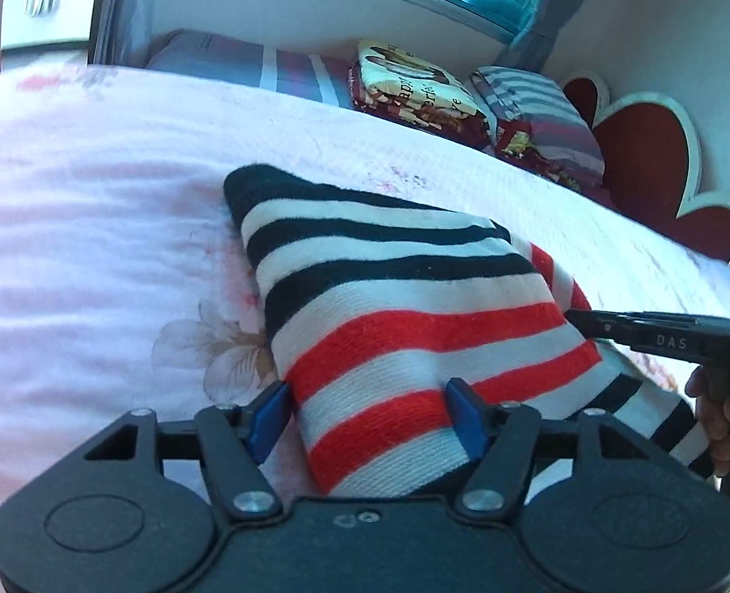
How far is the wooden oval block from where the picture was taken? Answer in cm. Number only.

wooden oval block not found

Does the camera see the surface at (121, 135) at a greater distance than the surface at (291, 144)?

no

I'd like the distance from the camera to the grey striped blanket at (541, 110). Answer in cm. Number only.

126.5

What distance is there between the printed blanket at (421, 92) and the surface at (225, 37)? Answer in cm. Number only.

90.1

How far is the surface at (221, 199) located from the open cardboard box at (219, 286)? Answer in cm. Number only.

not visible

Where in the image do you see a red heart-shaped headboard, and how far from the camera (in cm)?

(646, 152), 126.8 centimetres

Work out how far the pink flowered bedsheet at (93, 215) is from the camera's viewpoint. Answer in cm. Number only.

19.3

